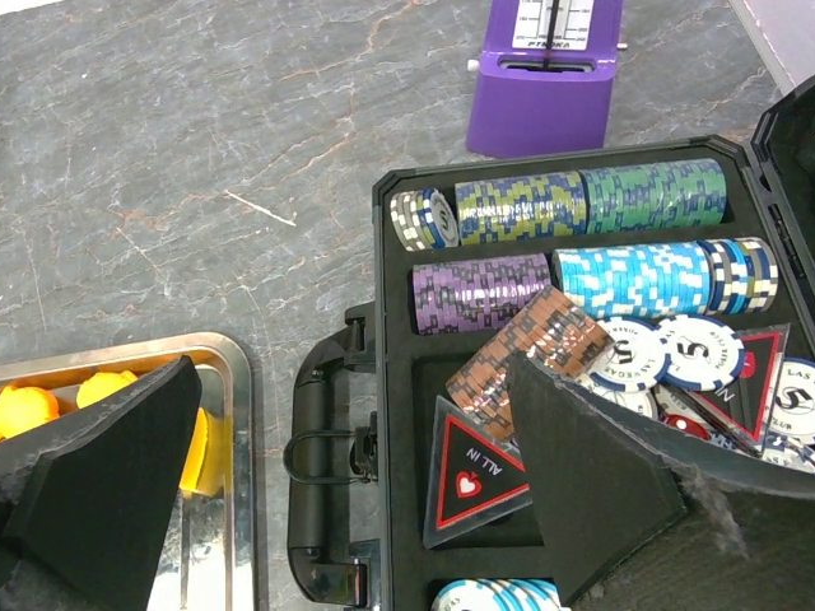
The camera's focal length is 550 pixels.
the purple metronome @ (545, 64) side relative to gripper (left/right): right
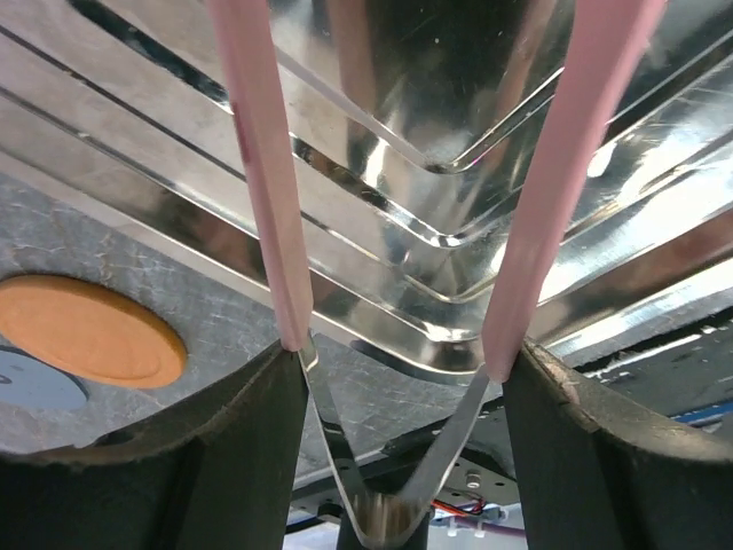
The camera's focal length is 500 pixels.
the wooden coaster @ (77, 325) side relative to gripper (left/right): left
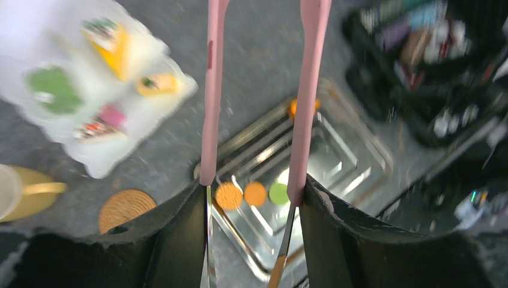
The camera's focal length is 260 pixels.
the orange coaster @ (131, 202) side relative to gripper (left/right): left
